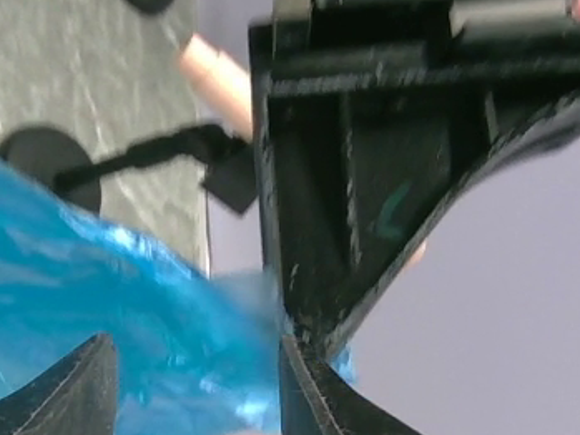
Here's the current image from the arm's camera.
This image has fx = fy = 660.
Measured from the camera, the point at column 328, row 347 is 180 millimeters away.
Measured from the camera, the point at column 349, row 87 is 177 millimeters away.
Measured from the camera, the point at column 143, row 168 is 507 millimeters away.
